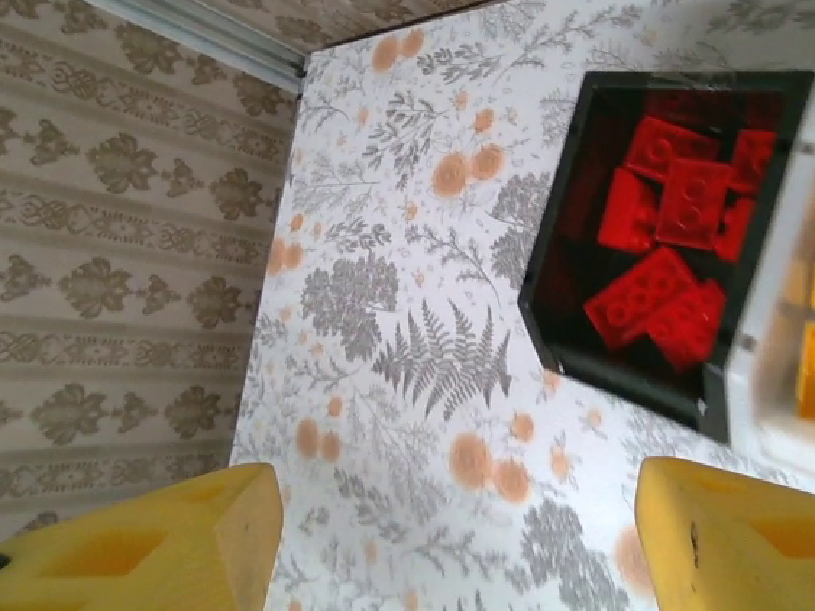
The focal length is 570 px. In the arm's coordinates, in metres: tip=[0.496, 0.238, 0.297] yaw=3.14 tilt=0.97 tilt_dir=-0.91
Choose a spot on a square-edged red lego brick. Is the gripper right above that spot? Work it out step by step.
Square-edged red lego brick: at (660, 141)
Going straight down, the gripper lands at: (787, 441)
Error right in the image: about -0.043 m
Error up in the image: about 0.174 m
Image right, in the arm's axes = (cos(yaw), sin(yaw)) = (cos(3.14), sin(3.14)) = (-1.000, 0.002)
Image up, in the arm's axes = (-sin(yaw), cos(yaw)) = (-0.002, -1.000)
Move = error right * image right + error up * image up = -0.043 * (-1.000, 0.002) + 0.174 * (-0.002, -1.000) = (0.043, -0.174) m
Target = tip + move = (0.496, 0.238) + (0.043, -0.174) = (0.539, 0.064) m
Length of the move = sqrt(0.043^2 + (-0.174)^2) = 0.179 m
Lined up (within 0.02 m)? 0.179 >= 0.02, so no
